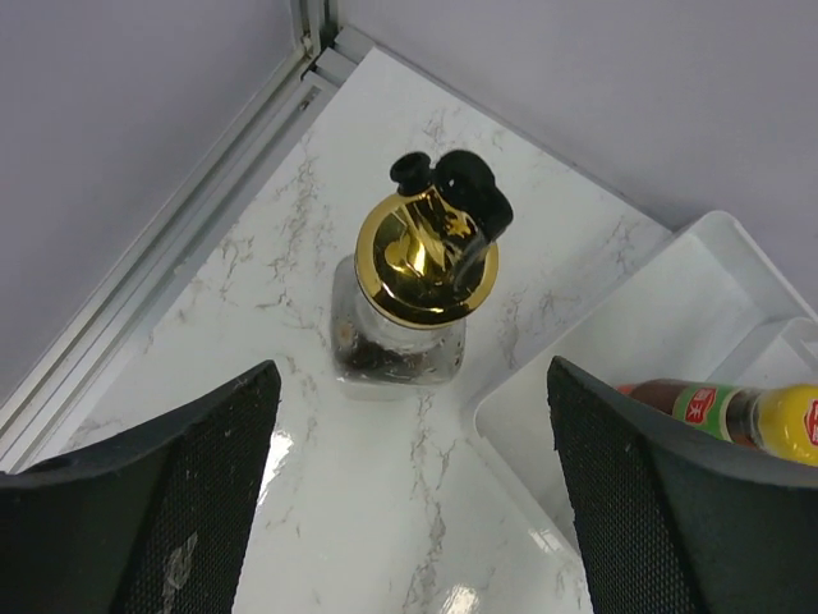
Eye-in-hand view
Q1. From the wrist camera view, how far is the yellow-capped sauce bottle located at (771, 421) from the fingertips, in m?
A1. 0.165 m

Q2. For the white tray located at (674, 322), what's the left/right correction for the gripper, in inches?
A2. 8.4 in to the right

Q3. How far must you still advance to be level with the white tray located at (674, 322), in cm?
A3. 17.1 cm

